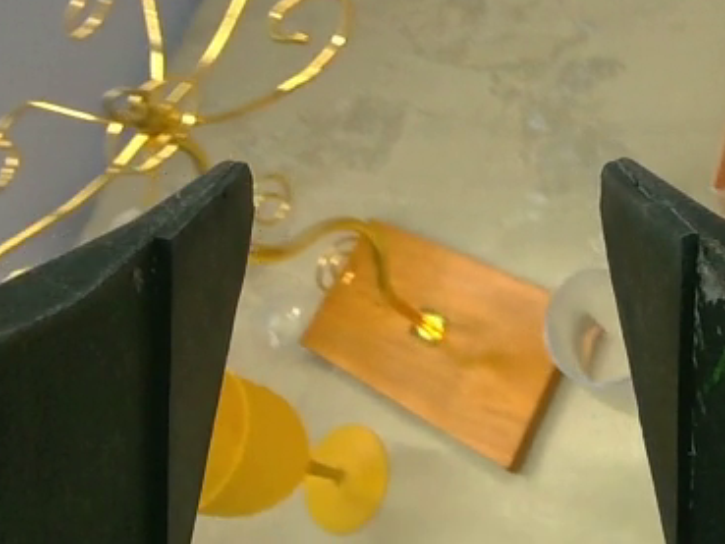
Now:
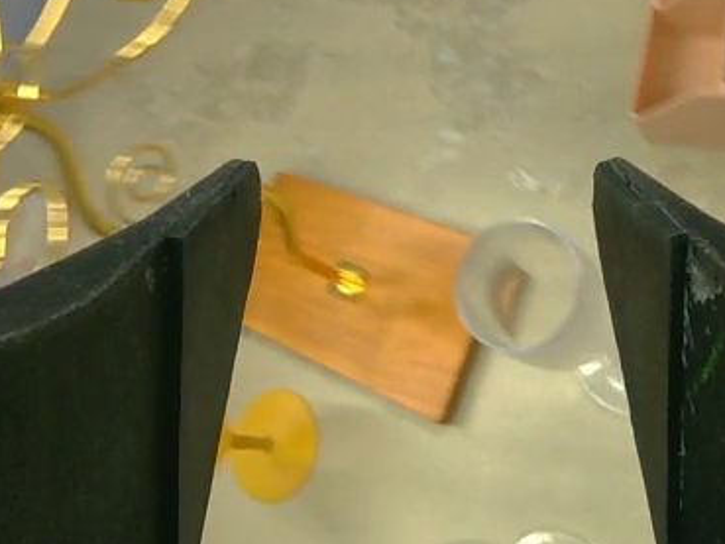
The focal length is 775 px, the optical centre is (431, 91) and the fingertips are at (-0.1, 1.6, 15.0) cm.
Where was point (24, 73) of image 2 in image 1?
[184, 100]
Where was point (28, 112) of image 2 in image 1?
[185, 134]
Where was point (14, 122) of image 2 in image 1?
[172, 141]
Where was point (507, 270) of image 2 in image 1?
[586, 319]
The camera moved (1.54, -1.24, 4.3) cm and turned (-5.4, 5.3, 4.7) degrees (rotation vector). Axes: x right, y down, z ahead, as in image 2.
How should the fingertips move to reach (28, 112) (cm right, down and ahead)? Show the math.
Same point in image 1: (185, 134)
Lens distortion: small
Without the rotation = (185, 134) rotated by (5.4, -5.3, -4.7) degrees = (106, 85)
Disparity in x = 106 - 28 = 78 px
Pixels from centre = 106 - 431 = -325 px
Depth = (focal length * move right - pixels from centre * move ahead) / disparity = (775 * 1.54 - (-325) * 4.3) / 78 = (1193.5 - (-1397.5)) / 78 = 2591 / 78 = 33.2 cm
Right of the camera: about -17.5 cm
Down from the camera: about 0.9 cm
Offset = (right, down, depth) - fingertips = (-17.5, 0.9, 33.2) - (-0.1, 1.6, 15.0) = (-17.4, -0.7, 18.2) cm
Between the fingers? no
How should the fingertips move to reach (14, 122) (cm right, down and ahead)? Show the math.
Same point in image 1: (172, 141)
Lens distortion: small
Without the rotation = (172, 141) rotated by (5.4, -5.3, -4.7) degrees = (93, 93)
Disparity in x = 93 - 14 = 79 px
Pixels from centre = 93 - 431 = -338 px
Depth = (focal length * move right - pixels from centre * move ahead) / disparity = (775 * 1.54 - (-338) * 4.3) / 79 = (1193.5 - (-1453.4)) / 79 = 2646.9 / 79 = 33.5 cm
Right of the camera: about -18.3 cm
Down from the camera: about 1.4 cm
Offset = (right, down, depth) - fingertips = (-18.3, 1.4, 33.5) - (-0.1, 1.6, 15.0) = (-18.2, -0.2, 18.5) cm
Between the fingers? no
